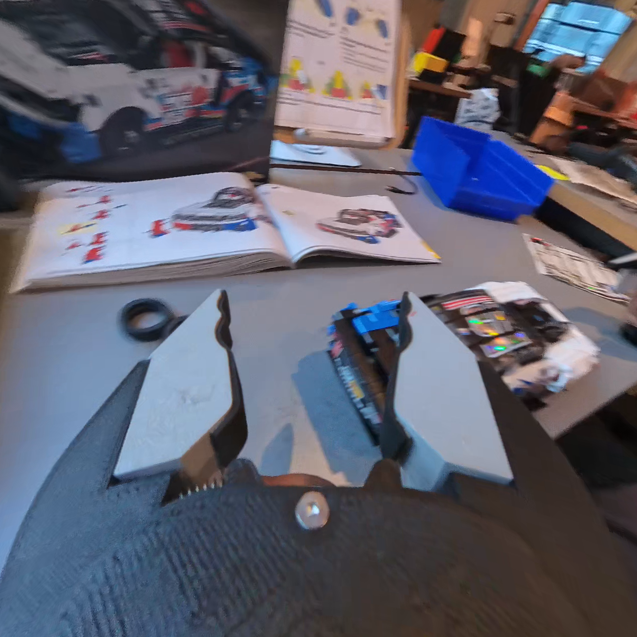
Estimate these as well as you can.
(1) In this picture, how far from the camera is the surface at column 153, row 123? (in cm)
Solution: 35.7cm
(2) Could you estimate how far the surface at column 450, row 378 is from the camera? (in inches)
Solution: 3.2in
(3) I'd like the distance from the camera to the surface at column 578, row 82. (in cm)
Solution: 290.1cm
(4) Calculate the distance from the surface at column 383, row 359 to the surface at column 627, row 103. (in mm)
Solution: 4670mm
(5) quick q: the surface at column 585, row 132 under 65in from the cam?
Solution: no
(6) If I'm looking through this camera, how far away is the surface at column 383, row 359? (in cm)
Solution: 21.0cm
